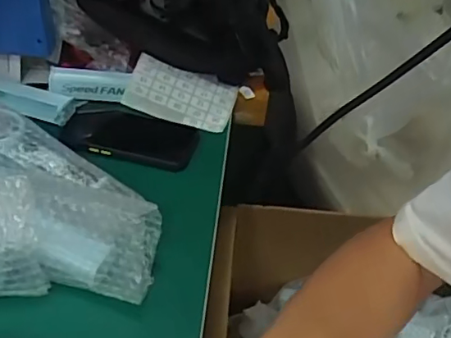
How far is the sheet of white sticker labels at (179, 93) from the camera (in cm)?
66.3
